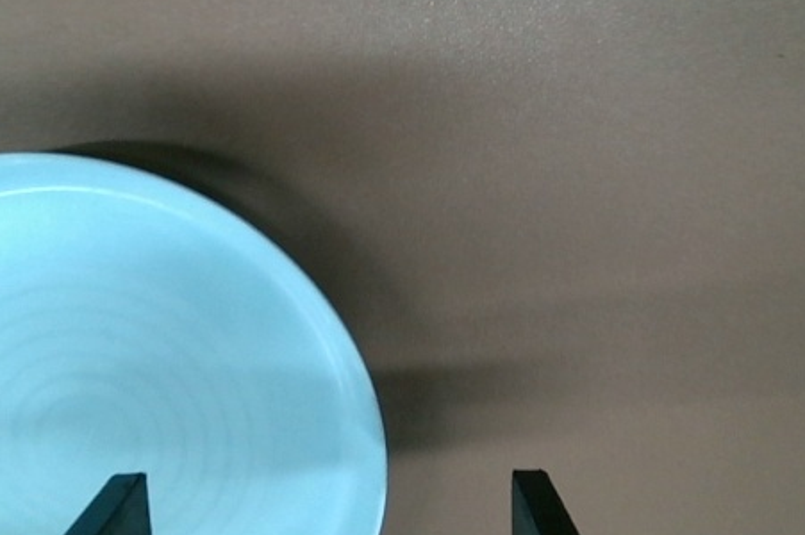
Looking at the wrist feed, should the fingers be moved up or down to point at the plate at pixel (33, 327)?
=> Move up in the image.
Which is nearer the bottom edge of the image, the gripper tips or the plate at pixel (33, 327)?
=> The gripper tips are closer to the bottom edge than the plate at pixel (33, 327).
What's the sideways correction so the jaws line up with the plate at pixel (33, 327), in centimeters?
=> It's 9.2 centimeters to the left.
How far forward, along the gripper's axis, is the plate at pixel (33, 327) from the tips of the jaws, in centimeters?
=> About 4.7 centimeters, forward only.
